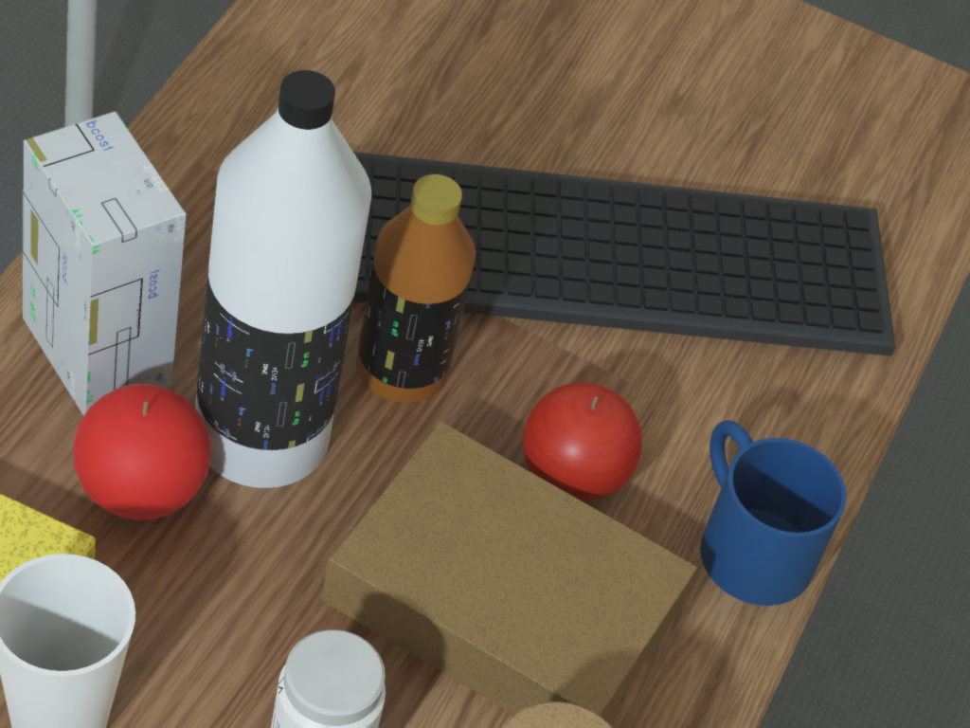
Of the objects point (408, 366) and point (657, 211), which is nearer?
point (408, 366)

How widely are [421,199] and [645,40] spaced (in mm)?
433

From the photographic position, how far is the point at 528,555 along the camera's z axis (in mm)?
1456

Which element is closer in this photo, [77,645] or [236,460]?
[77,645]

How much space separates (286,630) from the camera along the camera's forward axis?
1.450 m

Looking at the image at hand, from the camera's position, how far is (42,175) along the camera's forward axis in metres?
1.432

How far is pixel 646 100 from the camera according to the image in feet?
5.865

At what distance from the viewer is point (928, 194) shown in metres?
1.772

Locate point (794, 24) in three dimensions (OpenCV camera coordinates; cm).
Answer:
(24.2, -26.5, 186.7)

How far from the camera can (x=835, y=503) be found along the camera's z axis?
58.89 inches

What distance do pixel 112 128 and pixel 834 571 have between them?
3.824 ft

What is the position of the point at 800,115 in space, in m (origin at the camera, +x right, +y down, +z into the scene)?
(0.238, -0.188, 1.804)

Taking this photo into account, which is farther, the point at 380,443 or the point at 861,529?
the point at 861,529

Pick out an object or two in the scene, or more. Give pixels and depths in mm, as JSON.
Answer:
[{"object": "mug", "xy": [781, 501], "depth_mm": 1547}, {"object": "jar", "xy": [331, 683], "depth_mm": 1314}]

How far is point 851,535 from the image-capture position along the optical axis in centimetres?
243.6

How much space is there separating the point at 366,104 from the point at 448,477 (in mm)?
370

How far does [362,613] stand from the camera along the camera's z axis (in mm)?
1452

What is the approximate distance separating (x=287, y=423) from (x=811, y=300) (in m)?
0.409
